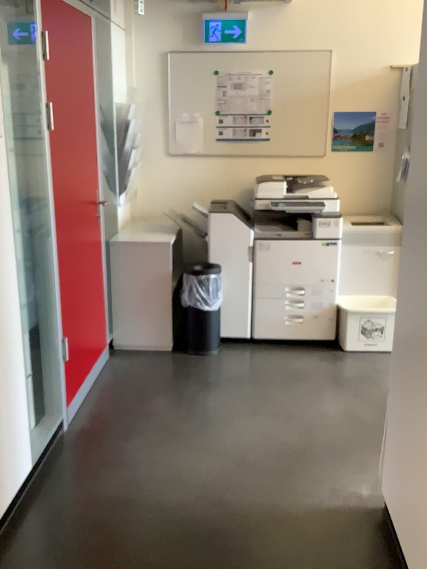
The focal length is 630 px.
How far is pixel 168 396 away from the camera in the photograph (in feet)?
12.0

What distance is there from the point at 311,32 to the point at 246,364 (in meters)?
2.43

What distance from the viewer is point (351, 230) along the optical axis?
4384mm

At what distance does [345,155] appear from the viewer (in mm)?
4747

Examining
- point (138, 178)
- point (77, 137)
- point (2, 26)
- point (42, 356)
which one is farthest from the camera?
point (138, 178)

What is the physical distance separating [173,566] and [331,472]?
3.02 feet

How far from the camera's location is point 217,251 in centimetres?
431

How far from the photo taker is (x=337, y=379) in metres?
3.92

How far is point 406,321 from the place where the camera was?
2.03 metres

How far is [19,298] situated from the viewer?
2.84 metres

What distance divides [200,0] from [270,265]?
1957 millimetres

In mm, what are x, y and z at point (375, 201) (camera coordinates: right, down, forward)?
(1237, -634, 4844)

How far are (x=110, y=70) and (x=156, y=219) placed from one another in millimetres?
1163

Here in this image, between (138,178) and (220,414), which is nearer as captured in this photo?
(220,414)

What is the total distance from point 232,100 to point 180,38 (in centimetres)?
58

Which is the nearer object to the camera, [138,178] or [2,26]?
[2,26]

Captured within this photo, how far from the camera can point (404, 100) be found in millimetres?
4643

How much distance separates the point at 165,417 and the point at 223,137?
2.32 metres

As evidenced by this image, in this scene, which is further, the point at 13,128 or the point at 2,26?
the point at 13,128

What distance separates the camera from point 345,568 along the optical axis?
2256mm

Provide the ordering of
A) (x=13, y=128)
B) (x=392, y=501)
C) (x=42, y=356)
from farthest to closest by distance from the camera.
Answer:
(x=42, y=356) → (x=13, y=128) → (x=392, y=501)

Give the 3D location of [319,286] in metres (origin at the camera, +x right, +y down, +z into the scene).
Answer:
(0.73, 0.01, 4.36)

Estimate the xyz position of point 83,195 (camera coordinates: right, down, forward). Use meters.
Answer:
(-0.72, -0.49, 3.45)
